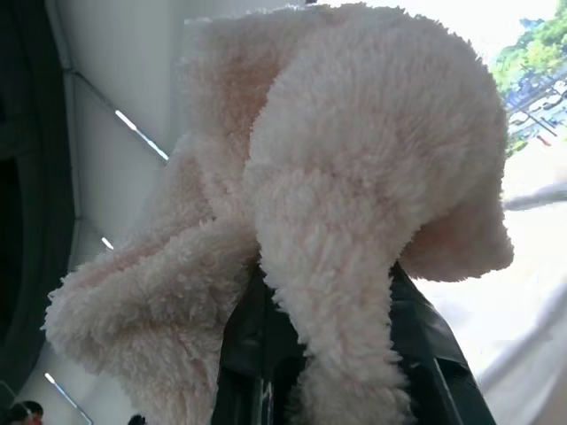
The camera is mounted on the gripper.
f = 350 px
**camera to the surface at (73, 315) distance pls**
76 millimeters

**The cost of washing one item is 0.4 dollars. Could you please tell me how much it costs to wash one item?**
It costs 0.4 dollars to wash one item.

**How far does the towel at (354, 177) lie from the point of view of this shot?**
62 millimeters

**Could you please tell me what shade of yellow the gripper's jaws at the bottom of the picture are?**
The gripper's jaws are black, not yellow.

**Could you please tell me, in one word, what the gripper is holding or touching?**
Cloth

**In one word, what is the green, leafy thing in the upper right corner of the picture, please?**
Trees

